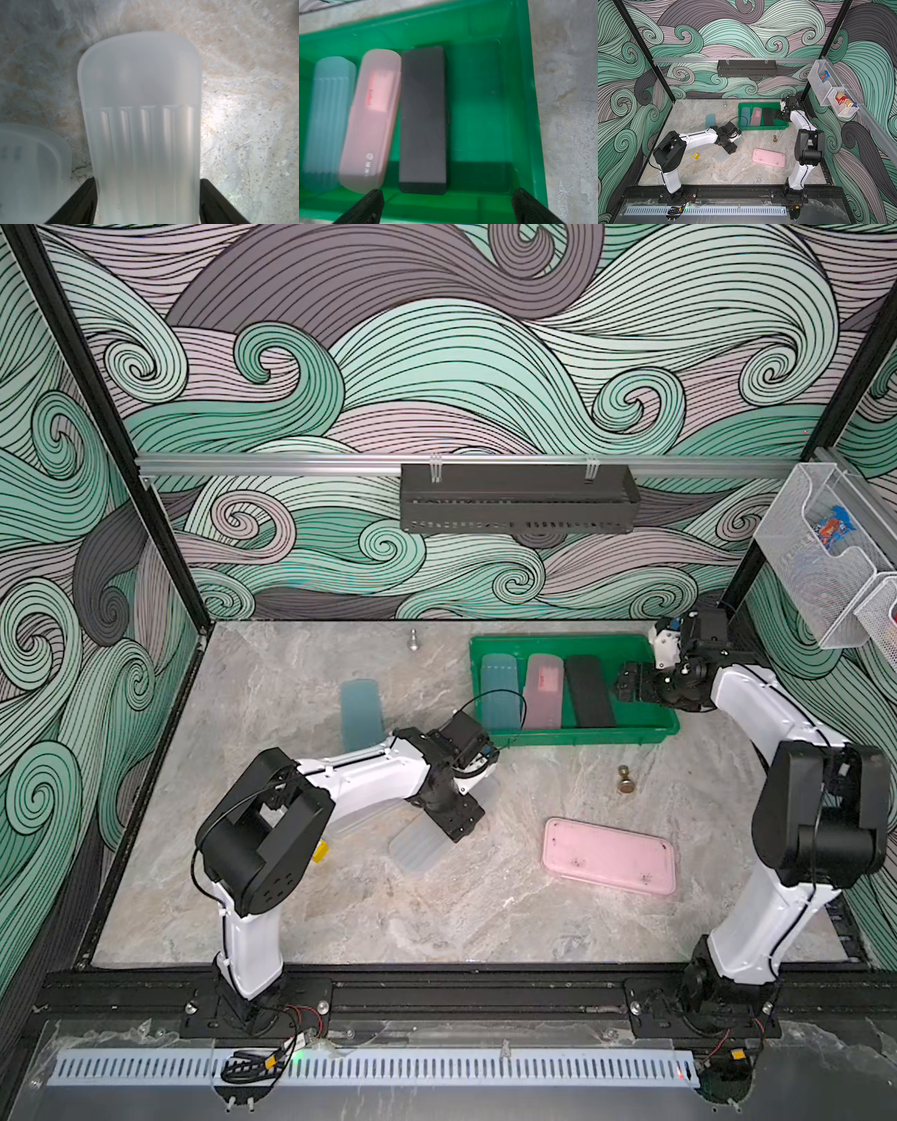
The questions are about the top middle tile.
Operator: Tell me if the black case at <423, 120> would slide into a 100mm opening without touching the sides.
Robot: Yes
Operator: Say the depth of the black case at <423, 120>. Reply in plain English.
Robot: By my estimate, the black case at <423, 120> is 193mm from the camera.
